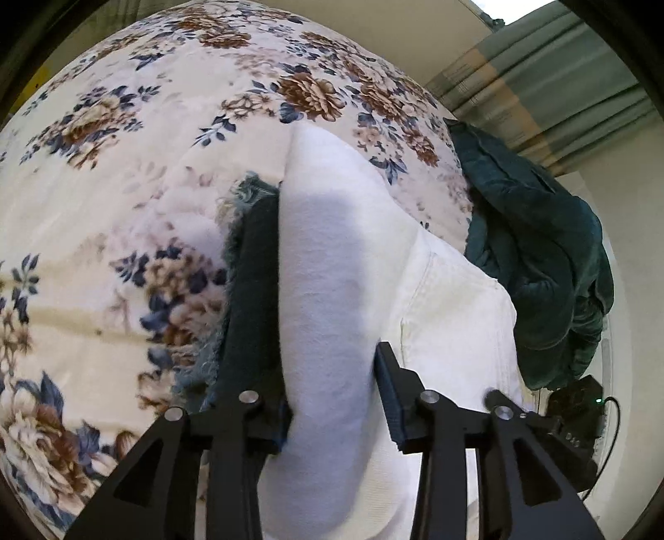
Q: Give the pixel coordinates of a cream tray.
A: I can't find the cream tray in this picture.
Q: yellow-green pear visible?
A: no
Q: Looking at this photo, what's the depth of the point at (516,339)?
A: 48.0 cm
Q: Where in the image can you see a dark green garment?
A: (535,249)
